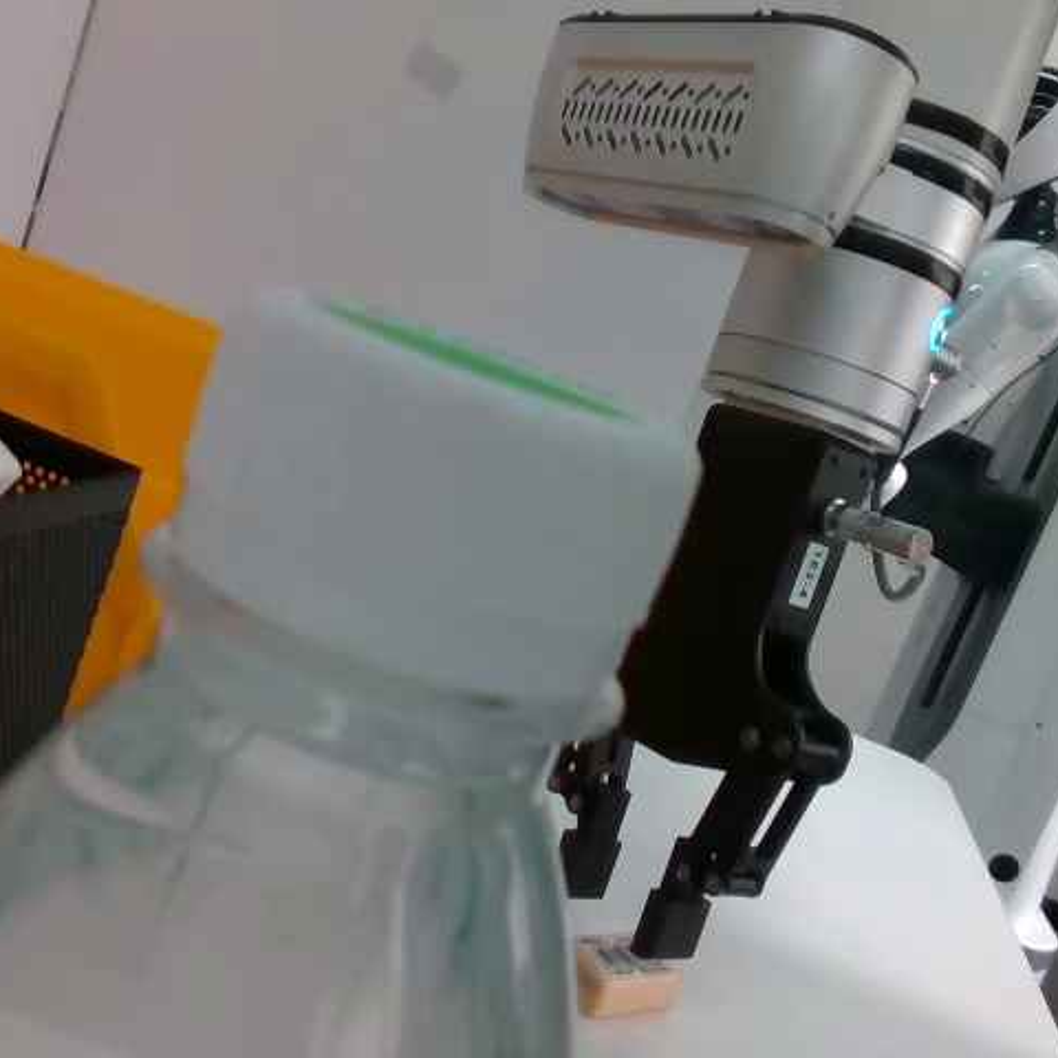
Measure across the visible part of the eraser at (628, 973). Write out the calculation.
True size: about 2.3 cm
Edges: (628, 935), (628, 1015)
Apparent size = 1015 - 935 = 80 px
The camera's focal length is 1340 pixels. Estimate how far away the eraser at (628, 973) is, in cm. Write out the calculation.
Depth = focal length * true size / apparent size = 1340 * 2.3 / 80 = 38.5 cm
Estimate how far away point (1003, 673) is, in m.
1.981
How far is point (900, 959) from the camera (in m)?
0.473
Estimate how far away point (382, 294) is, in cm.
80.6
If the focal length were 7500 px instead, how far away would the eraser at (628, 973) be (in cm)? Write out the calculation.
Depth = focal length * true size / apparent size = 7500 * 2.3 / 80 = 215.6 cm
